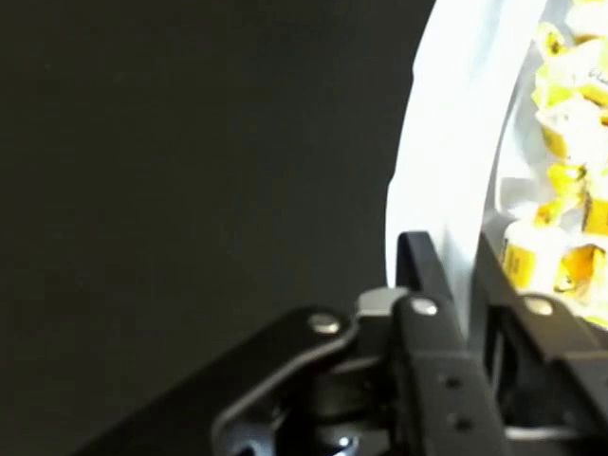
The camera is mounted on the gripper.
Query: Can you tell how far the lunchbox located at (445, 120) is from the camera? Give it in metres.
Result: 0.151 metres
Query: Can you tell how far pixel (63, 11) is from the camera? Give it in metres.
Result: 0.267 metres
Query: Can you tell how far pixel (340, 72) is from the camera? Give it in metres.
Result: 0.276 metres
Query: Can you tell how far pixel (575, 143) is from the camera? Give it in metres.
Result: 0.181 metres
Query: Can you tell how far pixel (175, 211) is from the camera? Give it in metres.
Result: 0.303 metres
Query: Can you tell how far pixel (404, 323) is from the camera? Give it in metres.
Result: 0.122 metres
